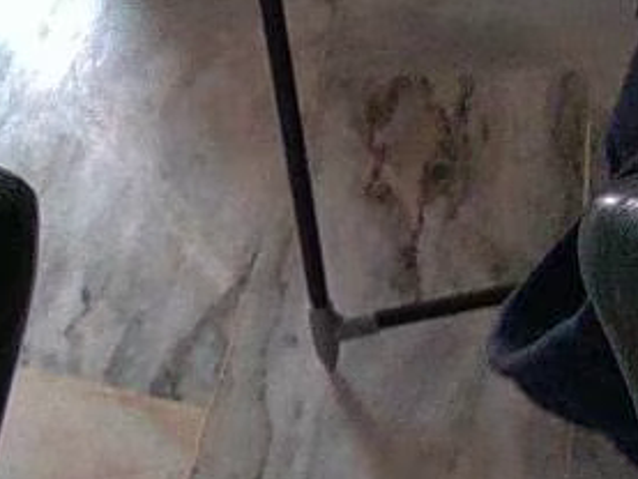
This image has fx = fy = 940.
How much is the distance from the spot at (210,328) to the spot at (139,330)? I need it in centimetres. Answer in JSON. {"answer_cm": 6.6}
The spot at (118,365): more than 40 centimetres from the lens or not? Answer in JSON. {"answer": true}
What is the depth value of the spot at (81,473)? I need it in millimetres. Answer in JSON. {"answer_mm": 778}
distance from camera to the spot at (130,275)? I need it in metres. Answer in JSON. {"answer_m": 0.891}
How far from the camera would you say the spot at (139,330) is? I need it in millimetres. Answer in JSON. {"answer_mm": 854}
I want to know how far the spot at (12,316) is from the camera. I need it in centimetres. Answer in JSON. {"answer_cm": 9.1}
